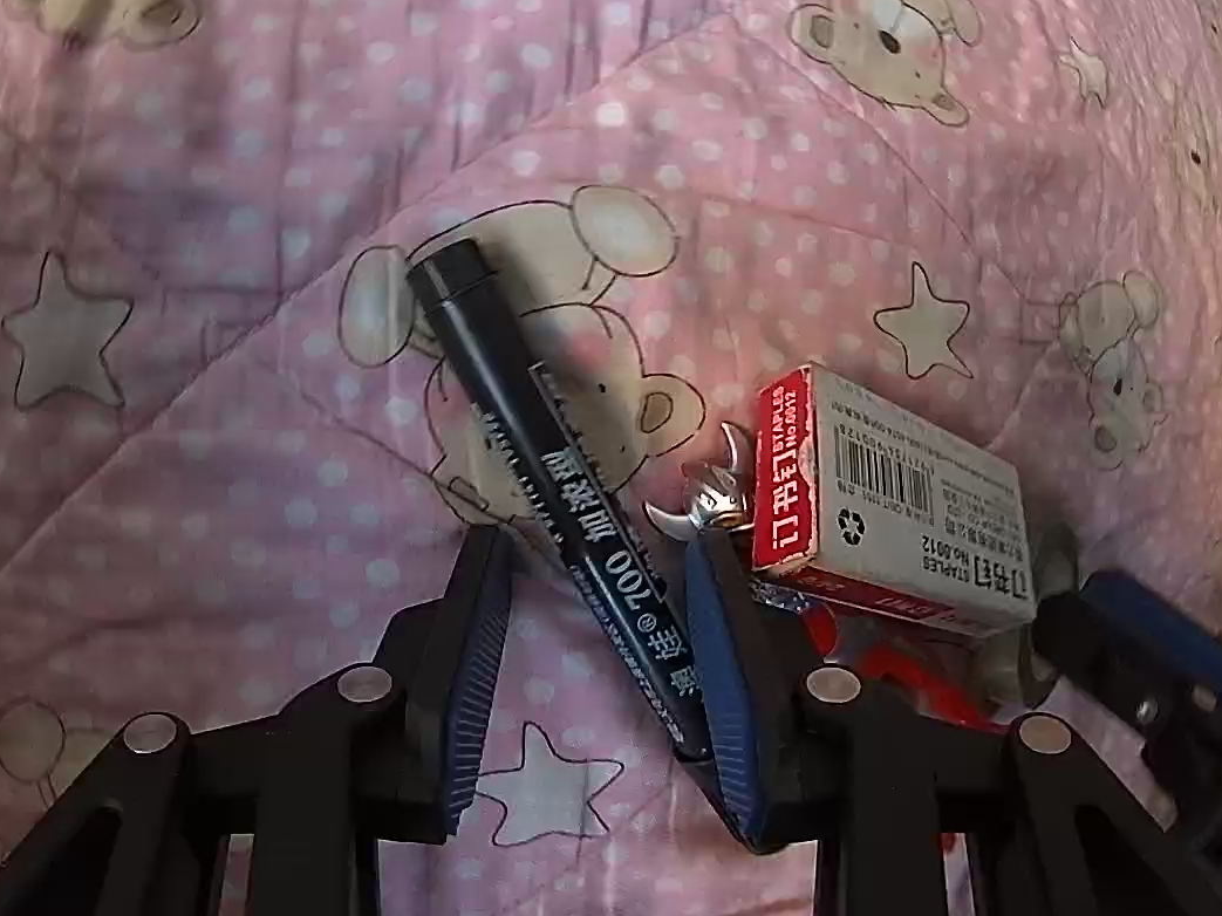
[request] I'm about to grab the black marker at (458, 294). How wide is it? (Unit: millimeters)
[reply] 12 mm
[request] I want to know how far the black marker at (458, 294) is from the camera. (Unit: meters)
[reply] 0.117 m
